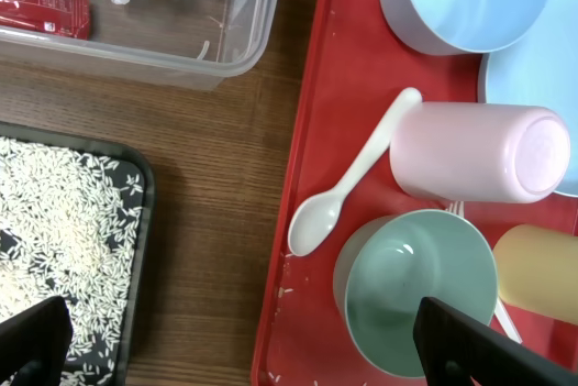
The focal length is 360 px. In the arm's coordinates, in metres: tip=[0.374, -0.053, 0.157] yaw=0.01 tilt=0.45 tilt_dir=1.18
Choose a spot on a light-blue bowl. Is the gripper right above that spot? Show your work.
Light-blue bowl: at (538, 73)
Going straight down, the gripper lands at: (200, 225)
Offset right in the picture ≈ 0.286 m
Offset up in the picture ≈ 0.127 m
Picture right, in the arm's axes = (cos(yaw), sin(yaw)) = (cos(0.01), sin(0.01)) = (1.000, 0.010)
Picture up, in the arm's axes = (-sin(yaw), cos(yaw)) = (-0.010, 1.000)
Move = offset right × picture right + offset up × picture up = 0.286 × (1.000, 0.010) + 0.127 × (-0.010, 1.000) = (0.285, 0.130) m
Target = tip + move = (0.374, -0.053) + (0.285, 0.130) = (0.659, 0.077) m
Length of the move = √(0.285² + 0.130²) = 0.313 m
Lined up (within 0.02 m)? 0.313 ≥ 0.02, so no
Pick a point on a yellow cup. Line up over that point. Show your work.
Yellow cup: at (546, 258)
Going straight down, the gripper lands at: (200, 225)
Offset right in the picture ≈ 0.263 m
Offset up in the picture ≈ -0.025 m
Picture right, in the arm's axes = (cos(yaw), sin(yaw)) = (cos(0.01), sin(0.01)) = (1.000, 0.010)
Picture up, in the arm's axes = (-sin(yaw), cos(yaw)) = (-0.010, 1.000)
Move = offset right × picture right + offset up × picture up = 0.263 × (1.000, 0.010) + (-0.025) × (-0.010, 1.000) = (0.263, -0.022) m
Target = tip + move = (0.374, -0.053) + (0.263, -0.022) = (0.637, -0.075) m
Length of the move = √(0.263² + (-0.022)²) = 0.264 m
Lined up to begin with (within 0.02 m)? 0.264 ≥ 0.02, so no
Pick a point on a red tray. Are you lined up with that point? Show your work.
Red tray: at (363, 66)
Going straight down, the gripper lands at: (200, 225)
Offset right in the picture ≈ 0.124 m
Offset up in the picture ≈ 0.123 m
Picture right, in the arm's axes = (cos(yaw), sin(yaw)) = (cos(0.01), sin(0.01)) = (1.000, 0.010)
Picture up, in the arm's axes = (-sin(yaw), cos(yaw)) = (-0.010, 1.000)
Move = offset right × picture right + offset up × picture up = 0.124 × (1.000, 0.010) + 0.123 × (-0.010, 1.000) = (0.123, 0.124) m
Target = tip + move = (0.374, -0.053) + (0.123, 0.124) = (0.497, 0.071) m
Length of the move = √(0.123² + 0.124²) = 0.175 m
Lined up (within 0.02 m)? 0.175 ≥ 0.02, so no
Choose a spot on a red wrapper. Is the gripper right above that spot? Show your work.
Red wrapper: at (45, 11)
Going straight down, the gripper lands at: (200, 225)
Offset right in the picture ≈ -0.104 m
Offset up in the picture ≈ 0.144 m
Picture right, in the arm's axes = (cos(yaw), sin(yaw)) = (cos(0.01), sin(0.01)) = (1.000, 0.010)
Picture up, in the arm's axes = (-sin(yaw), cos(yaw)) = (-0.010, 1.000)
Move = offset right × picture right + offset up × picture up = -0.104 × (1.000, 0.010) + 0.144 × (-0.010, 1.000) = (-0.105, 0.143) m
Target = tip + move = (0.374, -0.053) + (-0.105, 0.143) = (0.269, 0.090) m
Length of the move = √((-0.105)² + 0.143²) = 0.177 m
Lined up (within 0.02 m)? 0.177 ≥ 0.02, so no
